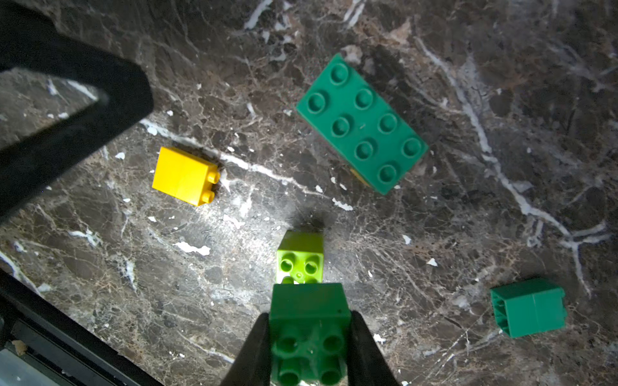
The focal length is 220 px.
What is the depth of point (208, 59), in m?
0.16
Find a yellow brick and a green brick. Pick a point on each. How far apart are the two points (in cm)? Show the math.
Yellow brick: pixel (185, 176), depth ~ 16.4 cm
Green brick: pixel (344, 109), depth ~ 10.8 cm
Offset in the image plane ~ 11.3 cm
Depth offset = 16.4 - 10.8 = 5.6 cm
Total distance = sqrt(offset in the image plane**2 + depth offset**2) = sqrt(11.3**2 + 5.6**2) = 12.6 cm
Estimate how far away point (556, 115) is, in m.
0.15
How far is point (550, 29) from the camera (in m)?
0.14
